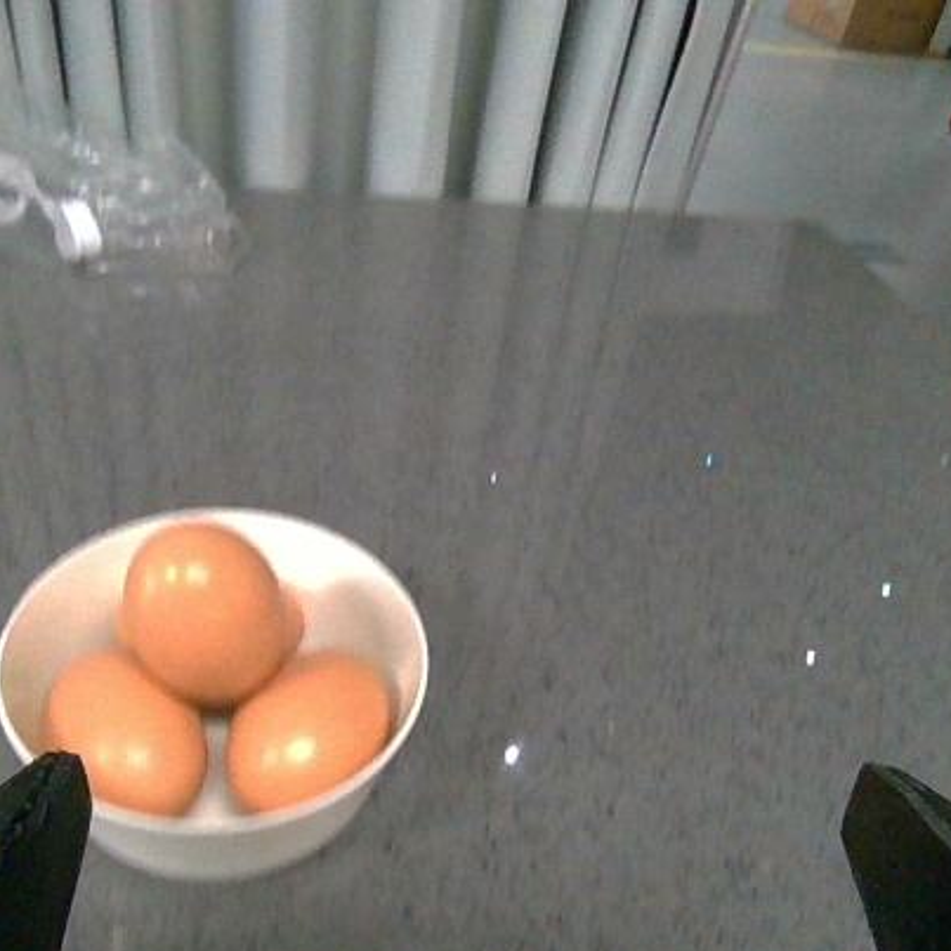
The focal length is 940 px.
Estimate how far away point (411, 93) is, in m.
0.631
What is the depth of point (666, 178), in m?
0.691
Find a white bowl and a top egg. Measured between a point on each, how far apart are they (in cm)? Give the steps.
White bowl: at (359, 612), depth ≈ 29.2 cm
Top egg: at (208, 624), depth ≈ 23.7 cm
Offset across the image ≈ 3.7 cm
Depth offset = 29.2 − 23.7 = 5.5 cm
Distance = √(offset across the image² + depth offset²) = √(3.7² + 5.5²) = 6.6 cm
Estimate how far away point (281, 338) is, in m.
0.498
